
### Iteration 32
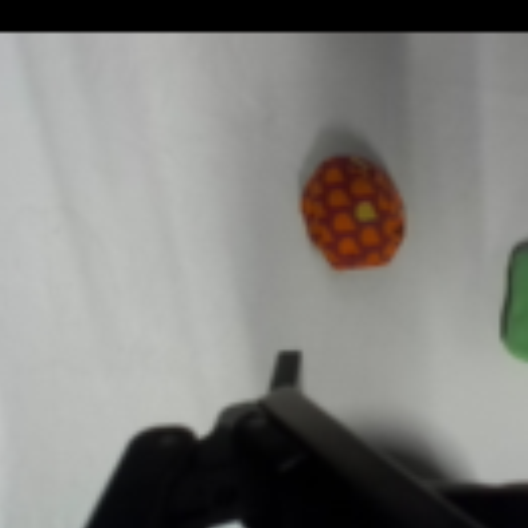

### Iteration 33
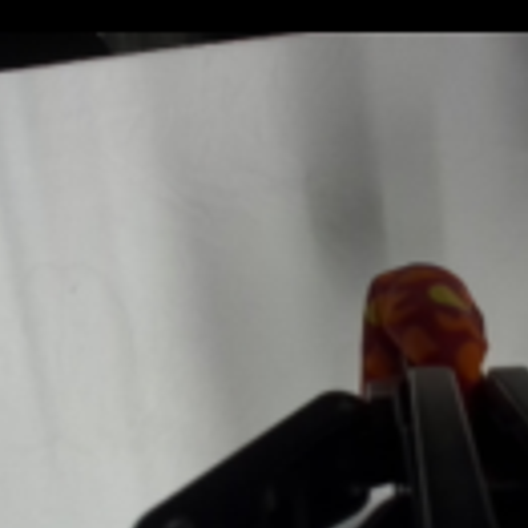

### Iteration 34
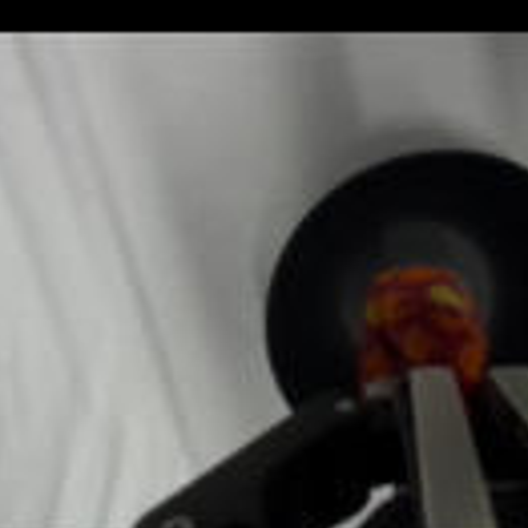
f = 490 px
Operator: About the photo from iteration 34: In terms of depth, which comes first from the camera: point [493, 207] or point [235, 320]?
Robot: Point [493, 207].
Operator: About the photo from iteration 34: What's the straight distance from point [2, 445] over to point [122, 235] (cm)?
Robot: Around 16.3 cm.
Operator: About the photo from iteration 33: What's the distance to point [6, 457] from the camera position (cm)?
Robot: Around 33.2 cm.
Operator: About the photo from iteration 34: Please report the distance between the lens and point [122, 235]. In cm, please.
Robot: Around 30.8 cm.
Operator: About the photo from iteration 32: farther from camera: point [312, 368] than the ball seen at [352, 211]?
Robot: Yes.
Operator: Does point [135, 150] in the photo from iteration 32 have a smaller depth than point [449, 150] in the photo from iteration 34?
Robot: No.
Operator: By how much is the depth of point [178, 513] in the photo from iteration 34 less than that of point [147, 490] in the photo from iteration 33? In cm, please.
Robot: 24.3 cm.
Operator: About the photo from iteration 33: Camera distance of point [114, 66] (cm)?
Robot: Around 31.1 cm.
